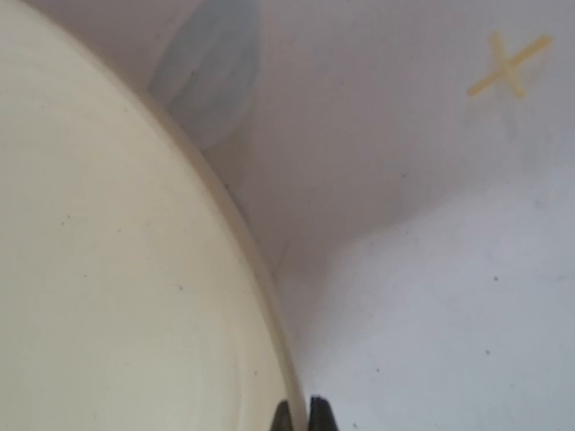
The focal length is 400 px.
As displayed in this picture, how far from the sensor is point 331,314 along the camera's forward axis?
137 mm

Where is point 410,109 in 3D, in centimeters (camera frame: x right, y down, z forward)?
(3.7, -3.0, 11.6)

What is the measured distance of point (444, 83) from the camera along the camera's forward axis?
4.42 inches

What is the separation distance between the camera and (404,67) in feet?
0.373

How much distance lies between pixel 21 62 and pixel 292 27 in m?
0.075

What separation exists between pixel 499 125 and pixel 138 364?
131 millimetres

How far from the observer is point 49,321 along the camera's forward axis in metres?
0.138

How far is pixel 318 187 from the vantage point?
12.8 cm

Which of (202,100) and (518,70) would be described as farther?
(202,100)

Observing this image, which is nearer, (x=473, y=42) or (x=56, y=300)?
(x=473, y=42)

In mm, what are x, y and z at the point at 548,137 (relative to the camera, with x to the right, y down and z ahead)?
(76, -21, 110)

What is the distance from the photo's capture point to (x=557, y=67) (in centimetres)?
10.5

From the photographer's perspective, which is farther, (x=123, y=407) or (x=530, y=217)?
(x=123, y=407)

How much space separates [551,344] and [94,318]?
0.146m

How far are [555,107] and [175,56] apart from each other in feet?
0.380

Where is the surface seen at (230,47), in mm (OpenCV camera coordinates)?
(-18, -50, 123)

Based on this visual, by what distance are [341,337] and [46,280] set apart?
0.326 ft

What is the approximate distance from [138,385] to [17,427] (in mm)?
60

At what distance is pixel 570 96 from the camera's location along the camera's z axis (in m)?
0.106

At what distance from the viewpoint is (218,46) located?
0.124m

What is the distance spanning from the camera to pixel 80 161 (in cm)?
11.6
